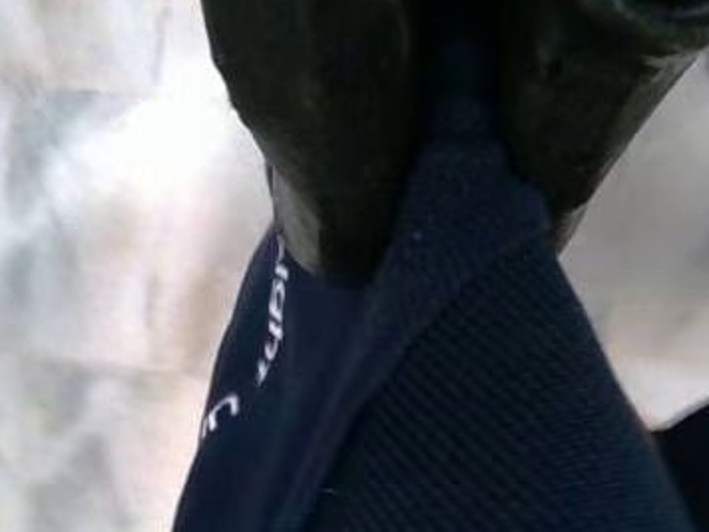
Operator: what depth is the surface at x=556, y=435 at
Answer in m.
Robot: 0.066 meters
Operator: how far is the surface at x=327, y=168 from the surface at x=146, y=136 in real life
Answer in m.
Robot: 0.702 meters
Operator: Am I right that the surface at x=433, y=351 is closer to the camera than the surface at x=190, y=136, or not?
Robot: yes
Operator: How far do you reckon the surface at x=433, y=351 is from the surface at x=190, y=136? Answer in m.
Robot: 0.693 meters
Operator: The surface at x=146, y=136 is how far from the camera? Answer in m.
Robot: 0.736 meters
Operator: Tell me the distance between the camera and the surface at x=618, y=497. Answer in m.
Robot: 0.065 meters
